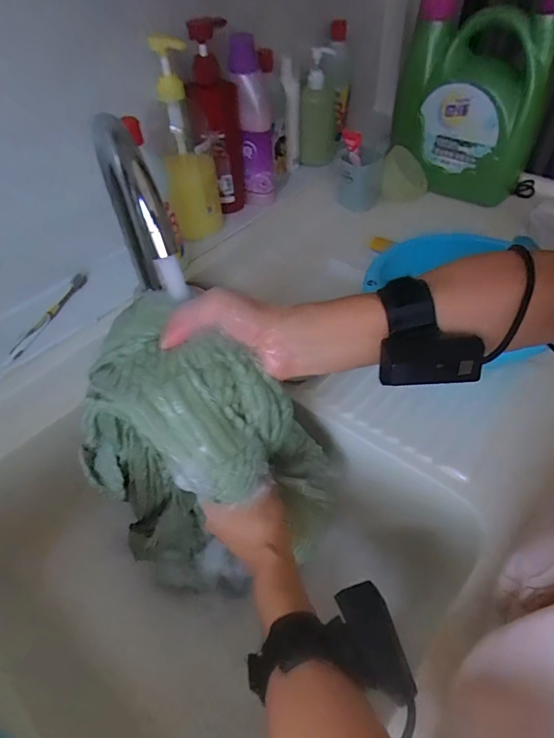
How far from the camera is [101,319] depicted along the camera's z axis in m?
0.595

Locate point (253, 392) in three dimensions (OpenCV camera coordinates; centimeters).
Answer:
(-1.7, 1.8, 32.5)

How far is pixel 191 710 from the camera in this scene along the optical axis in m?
0.508

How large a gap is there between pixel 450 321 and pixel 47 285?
549 mm

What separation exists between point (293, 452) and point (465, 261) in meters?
0.254

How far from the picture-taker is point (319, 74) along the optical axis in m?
0.754

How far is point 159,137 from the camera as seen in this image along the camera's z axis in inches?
23.71

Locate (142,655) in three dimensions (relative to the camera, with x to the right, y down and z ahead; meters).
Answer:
(-0.167, 0.357, 0.540)

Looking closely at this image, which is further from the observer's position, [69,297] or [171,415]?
[69,297]

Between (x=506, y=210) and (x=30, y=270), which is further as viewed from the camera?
(x=506, y=210)

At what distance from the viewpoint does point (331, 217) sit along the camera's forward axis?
0.839m

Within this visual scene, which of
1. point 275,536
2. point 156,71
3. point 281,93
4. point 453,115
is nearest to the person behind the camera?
point 275,536

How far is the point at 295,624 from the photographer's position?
0.984ft

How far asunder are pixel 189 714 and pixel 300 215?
770 mm

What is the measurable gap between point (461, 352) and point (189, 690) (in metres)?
0.515

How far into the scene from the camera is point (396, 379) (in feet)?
0.960

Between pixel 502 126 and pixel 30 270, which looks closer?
pixel 30 270

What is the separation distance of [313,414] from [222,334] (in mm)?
272

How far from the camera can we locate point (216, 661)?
0.548 meters

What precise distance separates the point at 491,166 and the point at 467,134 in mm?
73

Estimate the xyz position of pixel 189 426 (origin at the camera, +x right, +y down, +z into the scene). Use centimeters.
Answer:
(-6.2, 4.1, 30.8)

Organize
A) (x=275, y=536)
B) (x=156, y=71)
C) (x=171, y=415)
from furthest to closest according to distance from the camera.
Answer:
(x=156, y=71)
(x=275, y=536)
(x=171, y=415)

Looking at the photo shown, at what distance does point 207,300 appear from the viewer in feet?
1.035
